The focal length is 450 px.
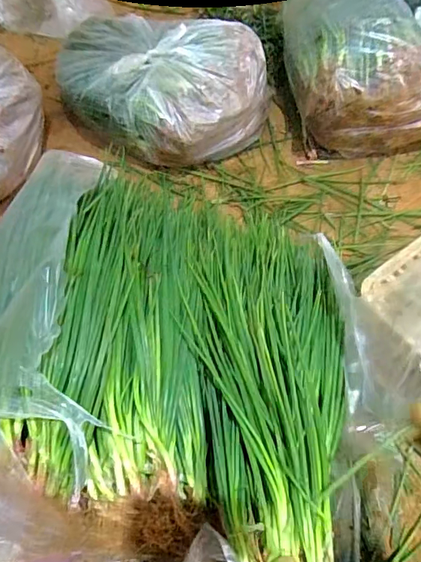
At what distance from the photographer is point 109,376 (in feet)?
1.59

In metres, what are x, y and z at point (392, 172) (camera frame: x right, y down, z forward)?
(0.416, -0.247, 1.023)

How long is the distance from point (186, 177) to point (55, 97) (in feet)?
1.52

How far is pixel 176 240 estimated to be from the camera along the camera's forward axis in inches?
25.09

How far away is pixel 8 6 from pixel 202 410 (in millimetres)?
1333

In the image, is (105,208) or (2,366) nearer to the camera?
(2,366)

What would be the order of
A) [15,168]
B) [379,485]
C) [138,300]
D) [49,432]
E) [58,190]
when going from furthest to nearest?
1. [15,168]
2. [379,485]
3. [58,190]
4. [138,300]
5. [49,432]

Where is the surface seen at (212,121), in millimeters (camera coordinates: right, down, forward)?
(4, -321, 906)

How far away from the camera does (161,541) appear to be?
1.521 ft

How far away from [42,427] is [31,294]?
5.73 inches

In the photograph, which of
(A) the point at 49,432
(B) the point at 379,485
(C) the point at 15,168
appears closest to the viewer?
(A) the point at 49,432

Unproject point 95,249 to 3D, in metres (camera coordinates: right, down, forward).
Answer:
(-0.142, -0.038, 0.555)

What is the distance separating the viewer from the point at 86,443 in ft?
1.52

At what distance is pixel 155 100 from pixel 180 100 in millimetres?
58

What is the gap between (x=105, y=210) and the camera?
58.0 centimetres

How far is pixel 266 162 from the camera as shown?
103.5 cm

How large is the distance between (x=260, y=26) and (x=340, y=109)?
0.48 m

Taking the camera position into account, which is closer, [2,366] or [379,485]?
[2,366]

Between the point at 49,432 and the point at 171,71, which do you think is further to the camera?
the point at 171,71

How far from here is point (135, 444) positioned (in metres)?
0.49

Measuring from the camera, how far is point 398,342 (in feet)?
2.08

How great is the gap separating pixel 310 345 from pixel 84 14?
3.766ft

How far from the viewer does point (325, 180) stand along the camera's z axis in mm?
1006
